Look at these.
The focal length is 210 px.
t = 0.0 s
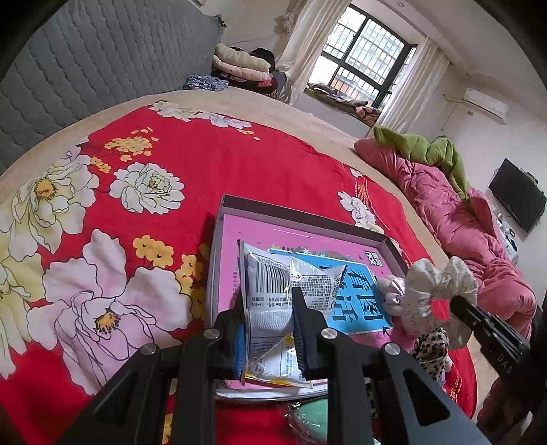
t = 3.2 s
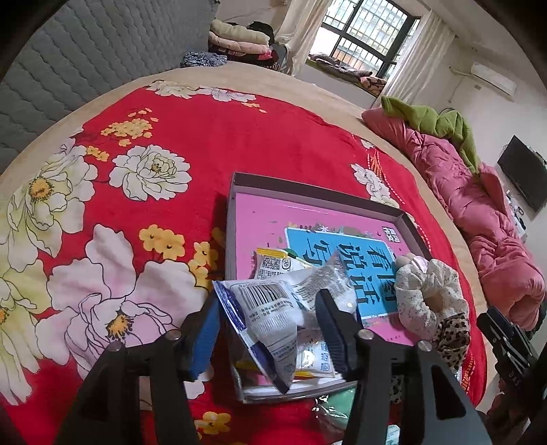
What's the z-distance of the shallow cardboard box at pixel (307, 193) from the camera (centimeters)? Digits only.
27.3
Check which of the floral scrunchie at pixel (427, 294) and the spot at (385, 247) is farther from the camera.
spot at (385, 247)
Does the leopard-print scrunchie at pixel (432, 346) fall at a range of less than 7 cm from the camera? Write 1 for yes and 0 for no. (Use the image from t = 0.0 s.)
0
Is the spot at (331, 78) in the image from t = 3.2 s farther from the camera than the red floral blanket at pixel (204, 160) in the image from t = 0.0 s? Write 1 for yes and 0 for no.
1
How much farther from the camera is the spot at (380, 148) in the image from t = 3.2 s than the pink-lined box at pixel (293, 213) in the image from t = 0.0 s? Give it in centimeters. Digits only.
39.5
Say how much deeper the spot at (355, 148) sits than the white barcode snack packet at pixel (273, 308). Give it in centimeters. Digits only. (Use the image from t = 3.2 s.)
37.3
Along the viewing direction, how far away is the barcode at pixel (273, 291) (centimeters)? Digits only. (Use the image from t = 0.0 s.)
9.9
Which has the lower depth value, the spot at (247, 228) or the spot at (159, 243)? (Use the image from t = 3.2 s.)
spot at (159, 243)
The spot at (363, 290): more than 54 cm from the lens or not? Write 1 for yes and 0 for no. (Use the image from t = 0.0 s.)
0
